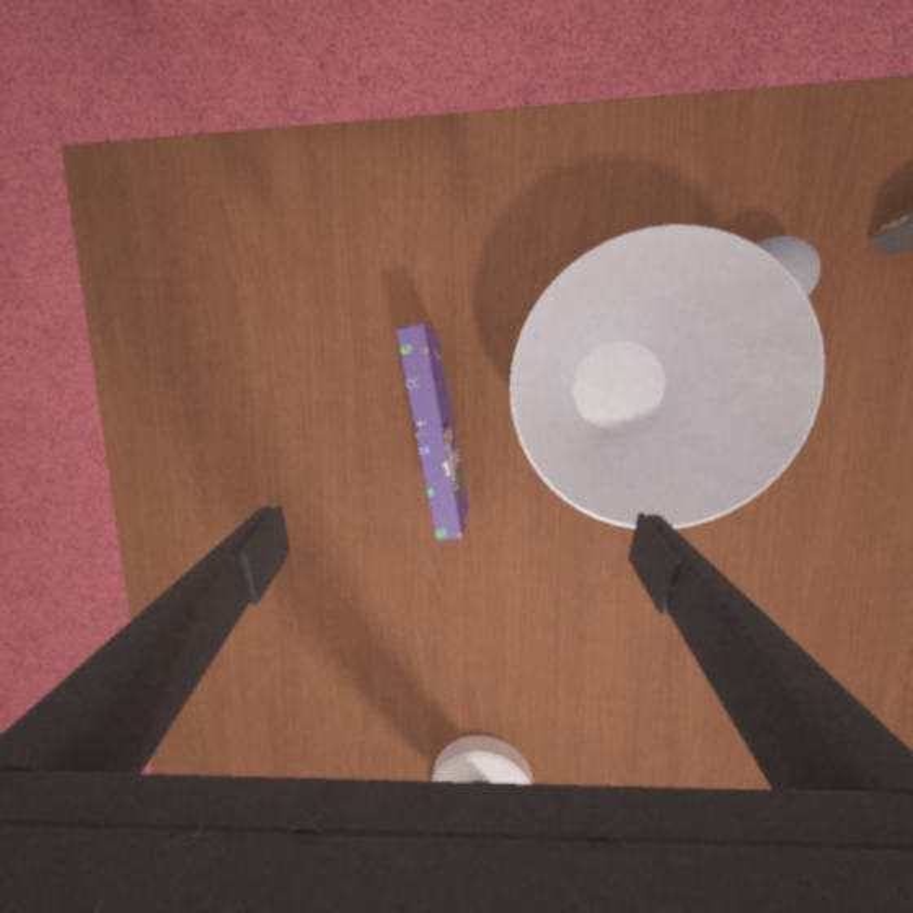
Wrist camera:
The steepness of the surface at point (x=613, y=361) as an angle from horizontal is 0 degrees.
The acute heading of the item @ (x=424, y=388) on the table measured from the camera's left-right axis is 80 degrees.
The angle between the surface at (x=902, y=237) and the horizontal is 90 degrees.
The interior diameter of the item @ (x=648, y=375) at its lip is 6.4 inches.
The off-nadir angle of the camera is 11 degrees.
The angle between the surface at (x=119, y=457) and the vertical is 90 degrees.
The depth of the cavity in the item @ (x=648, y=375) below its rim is 3.3 inches.
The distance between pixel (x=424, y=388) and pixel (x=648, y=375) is 6.7 inches.
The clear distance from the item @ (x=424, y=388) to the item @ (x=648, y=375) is 2.0 inches.
